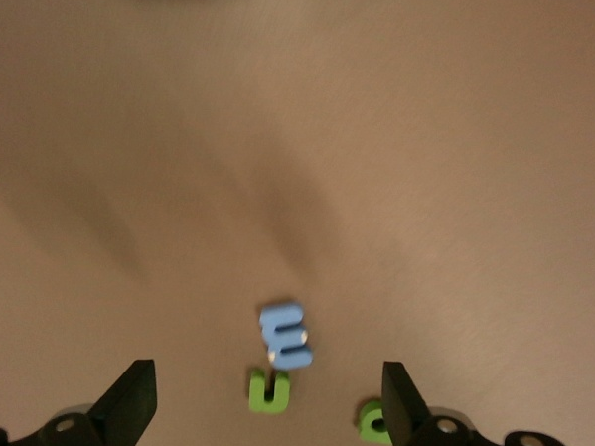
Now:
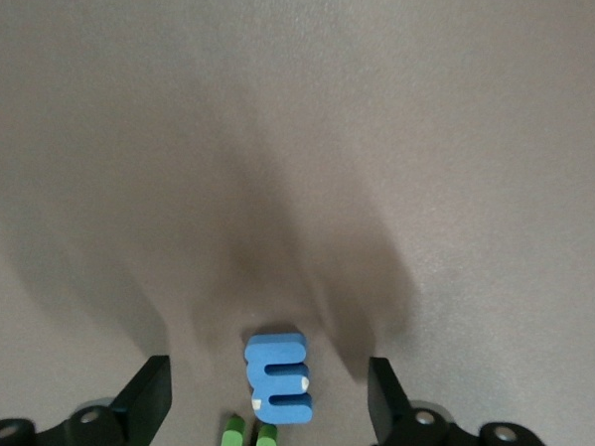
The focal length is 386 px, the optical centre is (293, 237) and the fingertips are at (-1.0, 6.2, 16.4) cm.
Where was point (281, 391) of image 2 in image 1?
[287, 345]
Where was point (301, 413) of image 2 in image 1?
[304, 359]
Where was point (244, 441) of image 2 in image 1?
[266, 385]
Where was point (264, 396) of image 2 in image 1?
[276, 350]
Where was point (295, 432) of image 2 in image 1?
[301, 374]
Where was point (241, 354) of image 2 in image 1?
[256, 321]
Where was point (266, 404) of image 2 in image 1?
[278, 356]
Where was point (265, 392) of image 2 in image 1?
[277, 347]
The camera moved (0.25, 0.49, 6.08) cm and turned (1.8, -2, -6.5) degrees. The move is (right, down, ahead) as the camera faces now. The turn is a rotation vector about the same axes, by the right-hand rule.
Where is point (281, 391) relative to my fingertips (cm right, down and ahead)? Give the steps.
Same point in image 1: (287, 345)
Lens distortion: small
Corrected for the turn = (287, 345) rotated by (-1.8, 2, 6.5) degrees = (287, 357)
Parallax in y = 357 - 391 = -34 px
Pixels from centre = 357 - 237 = 120 px
Depth = (focal length · move down - pixels from centre · move ahead) / parallax = (386 · 0.49 - 120 · 6.08) / (-34) = (189.14 - 729.6) / (-34) = -540.46 / (-34) = 15.9 cm
Right of the camera = (x - centre x) · depth / focal length = (281 - 293) · 15.9 / 386 = -0.5 cm
Down from the camera = (y - centre y) · depth / focal length = (391 - 237) · 15.9 / 386 = 6.3 cm
Offset = (right, down, depth) - fingertips = (-0.5, 6.3, 15.9) - (-1.0, 6.2, 16.4) = (0.5, 0.1, -0.5) cm
Would the fingertips close on that exact spot? yes
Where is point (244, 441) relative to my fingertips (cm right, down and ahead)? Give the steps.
Same point in image 1: (266, 385)
Lens distortion: small
Corrected for the turn = (266, 385) rotated by (-1.8, 2, 6.5) degrees = (262, 395)
Parallax in y = 395 - 441 = -46 px
Pixels from centre = 395 - 237 = 158 px
Depth = (focal length · move down - pixels from centre · move ahead) / parallax = (386 · 0.49 - 158 · 6.08) / (-46) = (189.14 - 960.64) / (-46) = -771.5 / (-46) = 16.8 cm
Right of the camera = (x - centre x) · depth / focal length = (244 - 293) · 16.8 / 386 = -2.1 cm
Down from the camera = (y - centre y) · depth / focal length = (441 - 237) · 16.8 / 386 = 8.9 cm
Offset = (right, down, depth) - fingertips = (-2.1, 8.9, 16.8) - (-1.0, 6.2, 16.4) = (-1.1, 2.7, 0.4) cm
Would the fingertips close on that exact spot? no
